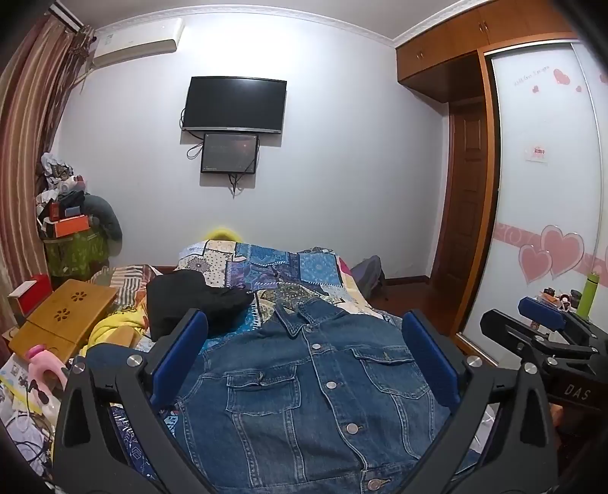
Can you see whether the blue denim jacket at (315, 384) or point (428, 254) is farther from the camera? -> Probably point (428, 254).
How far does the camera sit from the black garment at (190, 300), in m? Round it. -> Roughly 0.55 meters.
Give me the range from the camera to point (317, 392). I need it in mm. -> It's about 307 millimeters away.
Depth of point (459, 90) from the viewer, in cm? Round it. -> The depth is 142 centimeters.
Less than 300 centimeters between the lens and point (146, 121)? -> Yes
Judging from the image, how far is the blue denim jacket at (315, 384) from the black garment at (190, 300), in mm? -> I get 396 millimeters.
